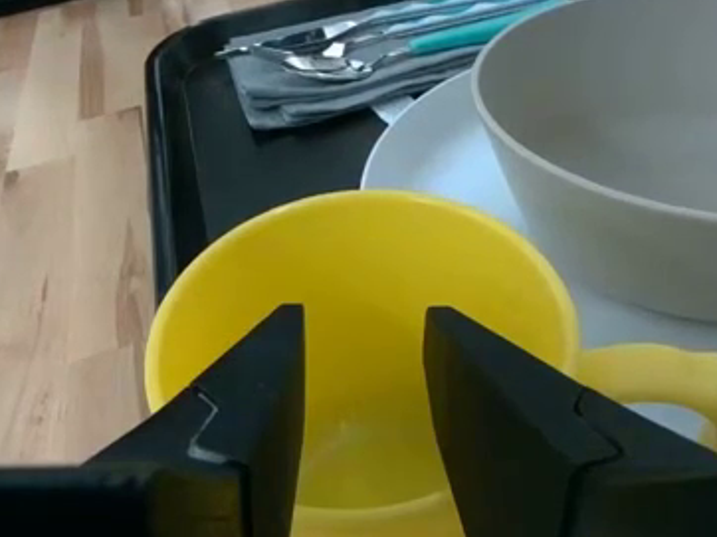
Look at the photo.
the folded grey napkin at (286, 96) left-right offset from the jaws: Left: 0.024 meters.
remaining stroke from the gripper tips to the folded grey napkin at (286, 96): 0.297 meters.
